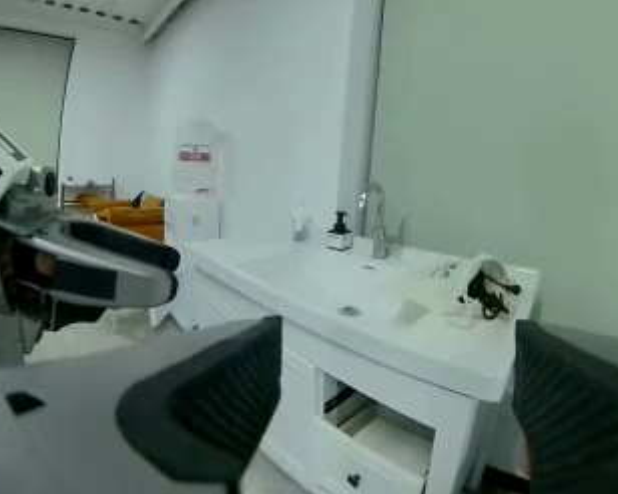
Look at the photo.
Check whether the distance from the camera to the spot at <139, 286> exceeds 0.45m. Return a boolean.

False

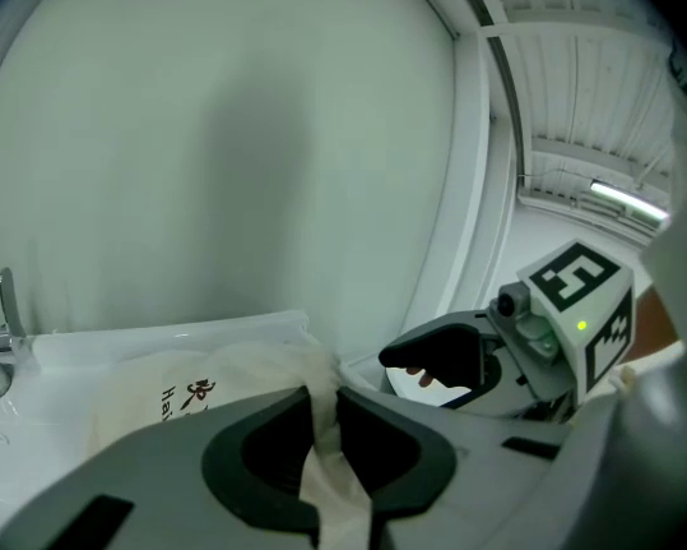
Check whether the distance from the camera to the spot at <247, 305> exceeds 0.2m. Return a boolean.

True

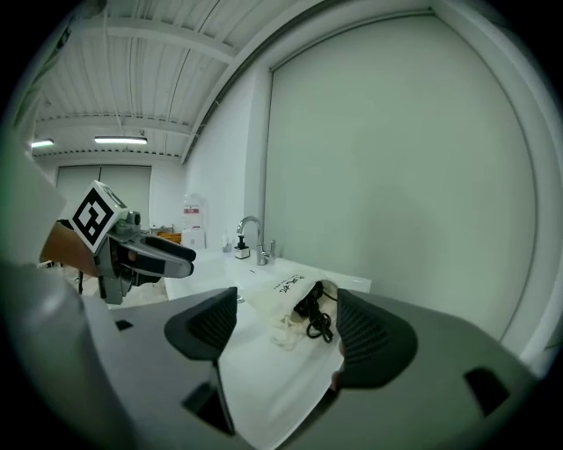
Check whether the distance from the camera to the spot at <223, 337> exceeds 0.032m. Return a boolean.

True

